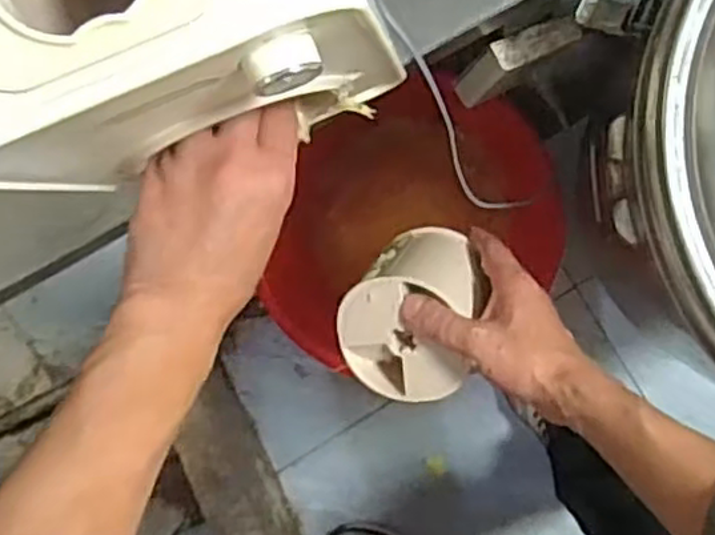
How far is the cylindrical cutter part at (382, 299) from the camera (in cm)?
62.1
